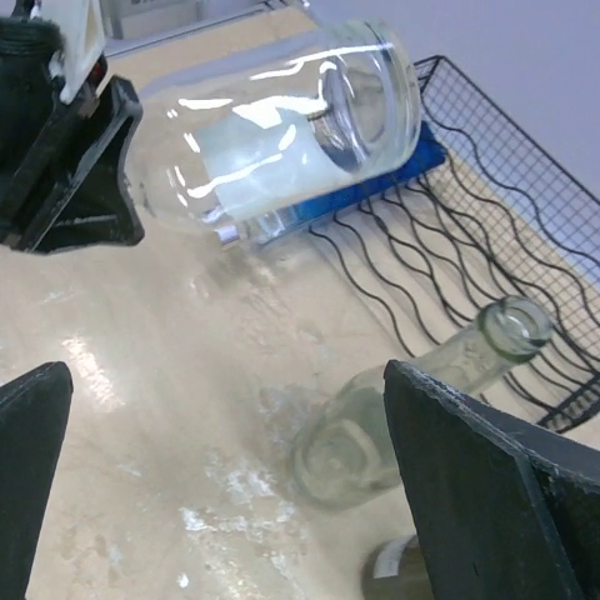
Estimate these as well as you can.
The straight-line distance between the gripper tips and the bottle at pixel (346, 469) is 0.295 m.
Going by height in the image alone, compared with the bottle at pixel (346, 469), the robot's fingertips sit higher.
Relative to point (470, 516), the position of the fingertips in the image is higher.
